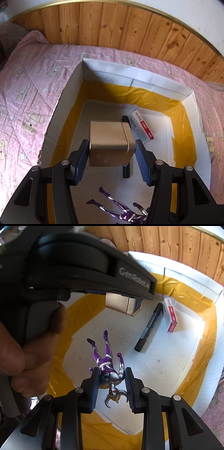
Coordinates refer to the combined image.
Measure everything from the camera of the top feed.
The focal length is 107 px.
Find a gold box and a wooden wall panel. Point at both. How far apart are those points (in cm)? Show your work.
Gold box: at (110, 143), depth ≈ 10.8 cm
Wooden wall panel: at (130, 29), depth ≈ 31.9 cm
Gap in the image plane ≈ 37.4 cm
Depth gap = 31.9 − 10.8 = 21.1 cm
Straight-line distance = √(gap in the image plane² + depth gap²) = √(37.4² + 21.1²) = 42.9 cm
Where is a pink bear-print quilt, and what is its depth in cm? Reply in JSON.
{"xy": [23, 103], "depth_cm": 22.5}
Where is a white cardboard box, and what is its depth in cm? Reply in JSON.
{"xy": [130, 72], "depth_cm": 16.4}
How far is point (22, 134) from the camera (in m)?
0.187
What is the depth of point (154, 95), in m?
0.201
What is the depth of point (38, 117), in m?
0.216
